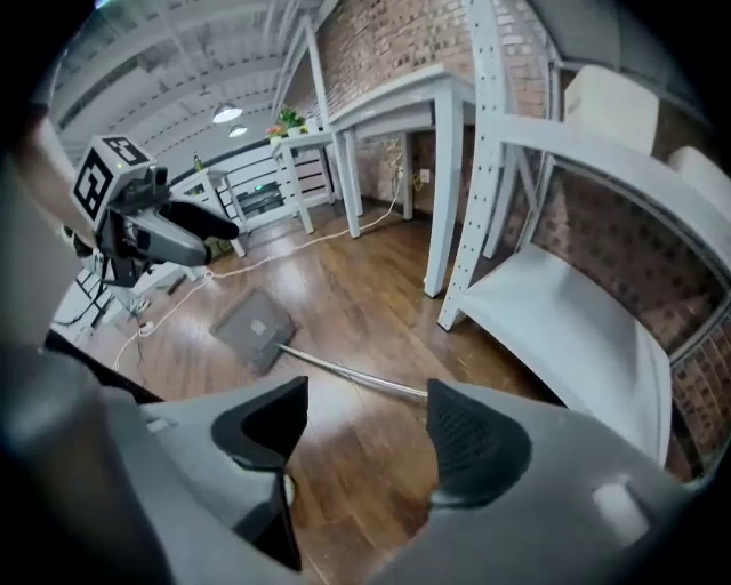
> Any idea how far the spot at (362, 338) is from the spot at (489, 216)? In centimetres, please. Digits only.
51.6
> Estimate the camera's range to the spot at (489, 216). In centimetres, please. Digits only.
29.5
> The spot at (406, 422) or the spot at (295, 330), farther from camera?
spot at (295, 330)
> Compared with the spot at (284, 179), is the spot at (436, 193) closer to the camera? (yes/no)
yes
